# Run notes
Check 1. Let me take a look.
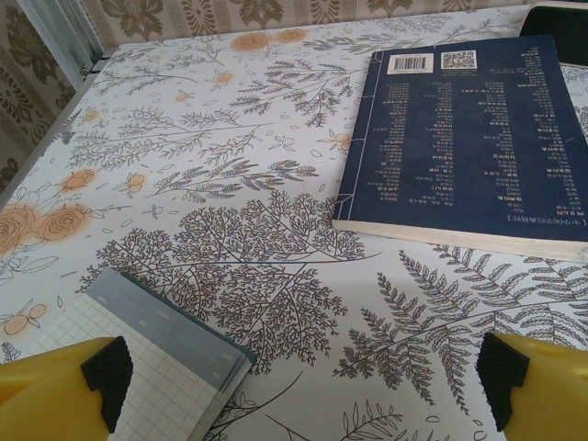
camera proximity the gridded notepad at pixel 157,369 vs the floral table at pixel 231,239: The gridded notepad.
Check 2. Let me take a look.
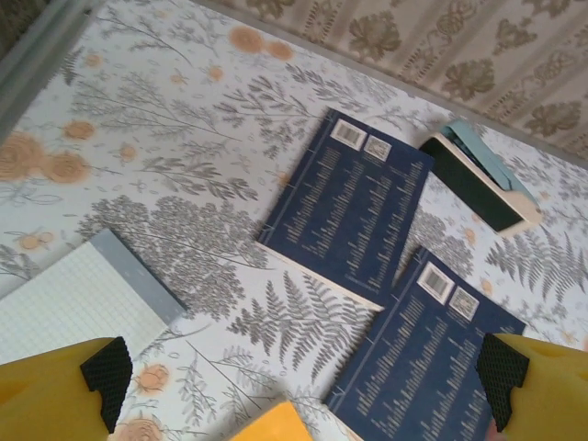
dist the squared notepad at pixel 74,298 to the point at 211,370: 11.3 cm.
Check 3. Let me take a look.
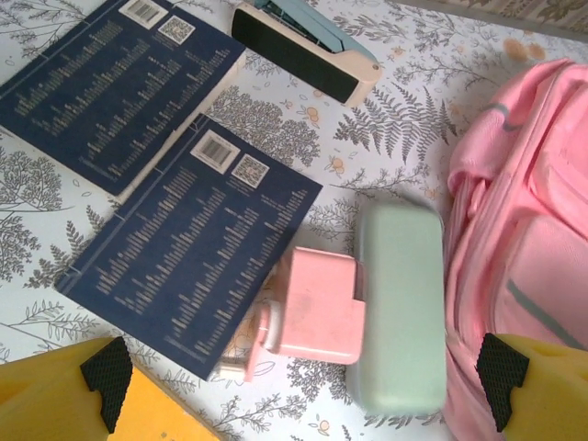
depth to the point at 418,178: 38.0 cm.
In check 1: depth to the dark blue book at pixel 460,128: 22.0 cm.
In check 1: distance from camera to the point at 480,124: 21.9 cm.
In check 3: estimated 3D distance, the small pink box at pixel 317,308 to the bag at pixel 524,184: 23.7 cm.
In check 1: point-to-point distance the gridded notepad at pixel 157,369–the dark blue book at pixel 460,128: 21.1 cm.
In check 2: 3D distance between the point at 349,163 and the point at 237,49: 18.5 cm.
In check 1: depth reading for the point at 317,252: 19.1 cm.
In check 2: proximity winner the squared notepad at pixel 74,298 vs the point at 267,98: The squared notepad at pixel 74,298.
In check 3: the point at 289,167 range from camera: 33.5 cm.
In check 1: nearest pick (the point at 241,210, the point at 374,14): The point at 241,210.
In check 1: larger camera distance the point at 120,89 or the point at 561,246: The point at 120,89.
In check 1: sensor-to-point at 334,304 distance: 17.2 cm.
